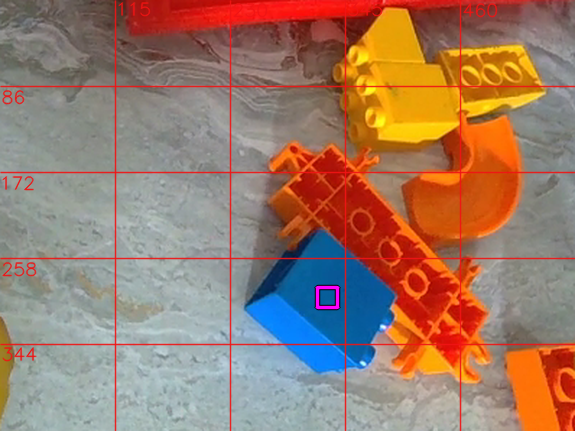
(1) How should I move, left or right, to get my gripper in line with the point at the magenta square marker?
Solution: right
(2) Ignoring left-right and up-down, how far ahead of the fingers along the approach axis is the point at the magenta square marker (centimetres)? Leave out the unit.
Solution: 8.5
